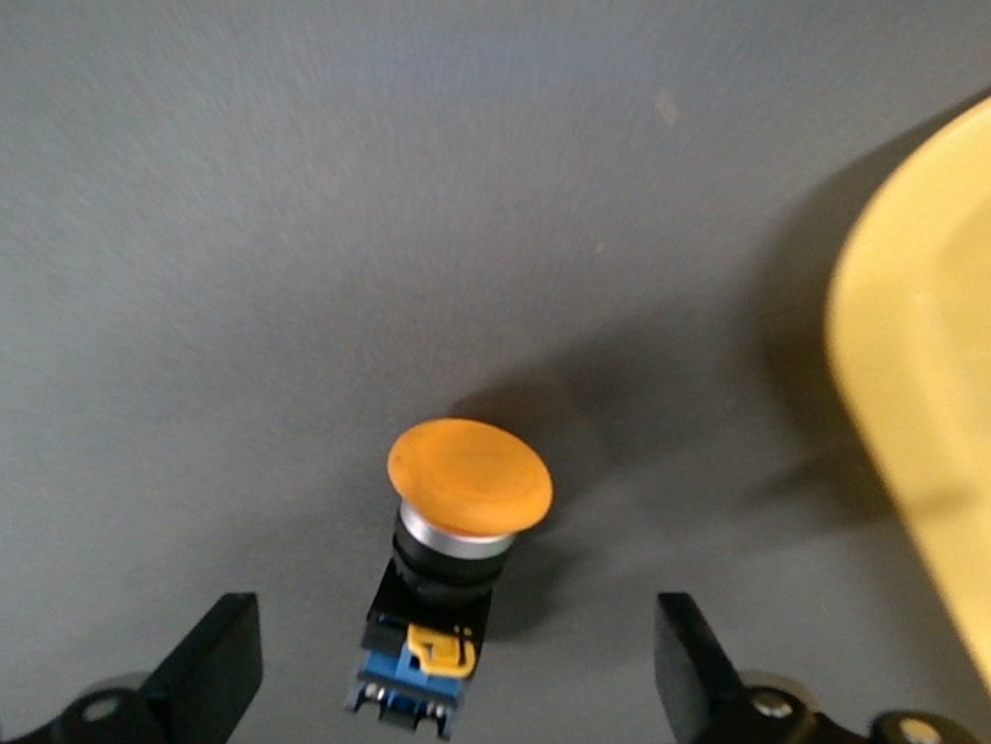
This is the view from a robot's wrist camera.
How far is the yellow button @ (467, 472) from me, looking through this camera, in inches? 6.4 inches
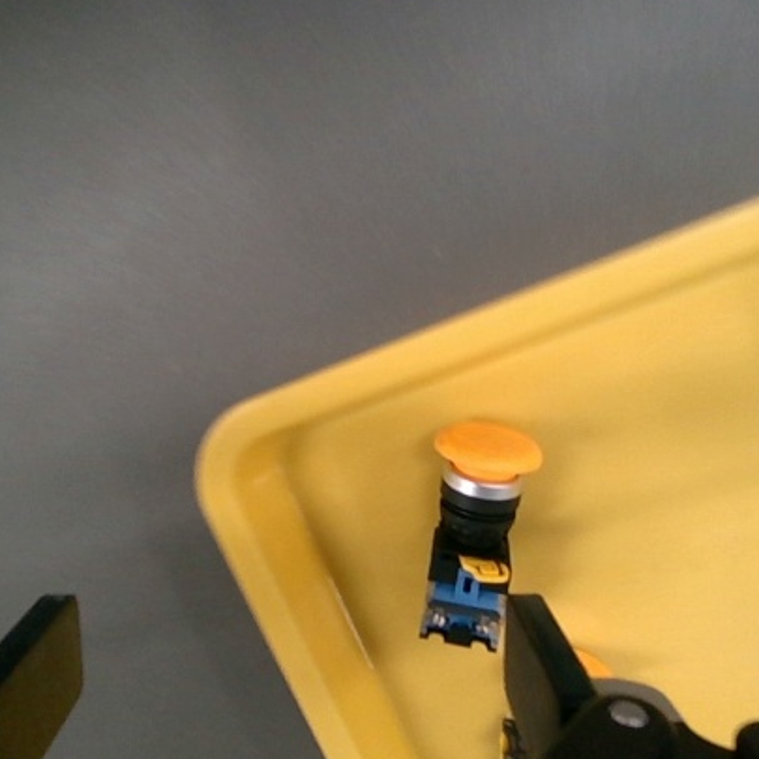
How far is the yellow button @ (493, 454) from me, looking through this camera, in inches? 10.0 inches
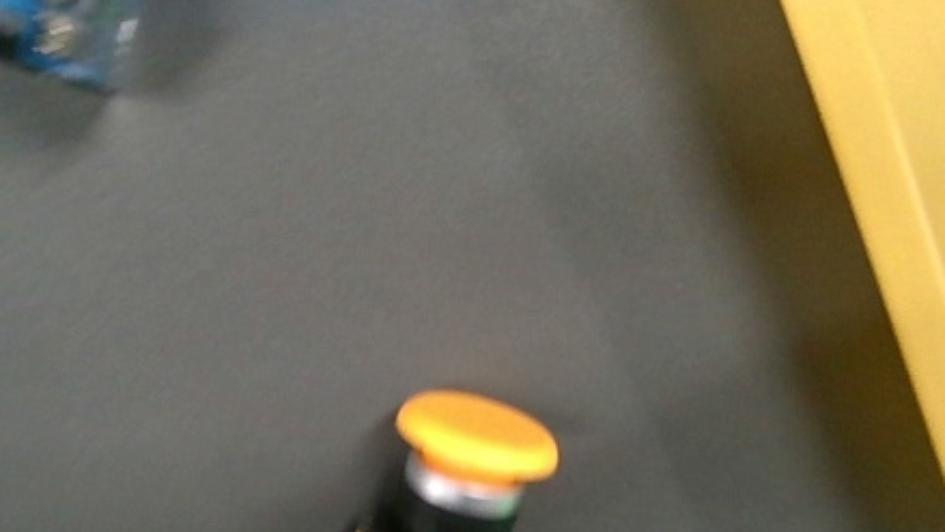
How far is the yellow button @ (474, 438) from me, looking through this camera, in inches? 7.5 inches
